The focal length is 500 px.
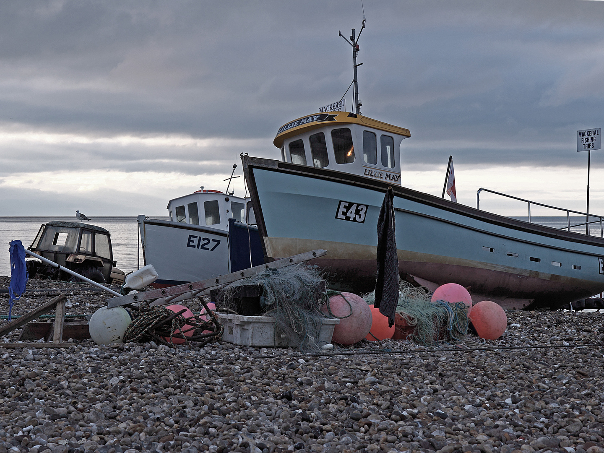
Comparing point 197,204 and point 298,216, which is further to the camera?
point 197,204

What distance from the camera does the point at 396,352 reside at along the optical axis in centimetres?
507

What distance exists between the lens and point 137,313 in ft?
18.0

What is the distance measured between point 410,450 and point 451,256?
7.55 m

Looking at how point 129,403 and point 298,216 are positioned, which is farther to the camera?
point 298,216

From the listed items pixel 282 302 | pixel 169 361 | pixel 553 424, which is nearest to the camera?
pixel 553 424

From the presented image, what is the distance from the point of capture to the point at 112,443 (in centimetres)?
264

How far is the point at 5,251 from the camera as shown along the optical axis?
3668cm

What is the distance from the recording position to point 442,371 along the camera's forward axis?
429cm

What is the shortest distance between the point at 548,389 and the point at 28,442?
355 centimetres

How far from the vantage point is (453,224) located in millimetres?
9764

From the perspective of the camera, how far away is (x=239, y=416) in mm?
3086

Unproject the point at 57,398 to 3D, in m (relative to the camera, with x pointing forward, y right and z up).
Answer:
(3.29, -1.61, -1.13)

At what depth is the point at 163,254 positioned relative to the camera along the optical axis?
39.3ft

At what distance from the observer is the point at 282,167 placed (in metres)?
8.57

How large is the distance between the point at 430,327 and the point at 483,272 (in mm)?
4822

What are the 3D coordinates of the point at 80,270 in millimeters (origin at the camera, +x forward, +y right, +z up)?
(14677, -6511, -1286)

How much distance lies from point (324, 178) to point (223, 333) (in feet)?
13.3

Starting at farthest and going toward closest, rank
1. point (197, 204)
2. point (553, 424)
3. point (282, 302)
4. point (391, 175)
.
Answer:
point (197, 204), point (391, 175), point (282, 302), point (553, 424)

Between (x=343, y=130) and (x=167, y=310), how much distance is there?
609 cm

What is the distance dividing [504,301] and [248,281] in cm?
770

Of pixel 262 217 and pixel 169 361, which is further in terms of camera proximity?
pixel 262 217

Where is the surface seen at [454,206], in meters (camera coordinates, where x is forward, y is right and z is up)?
(9.72, 2.93, 0.37)
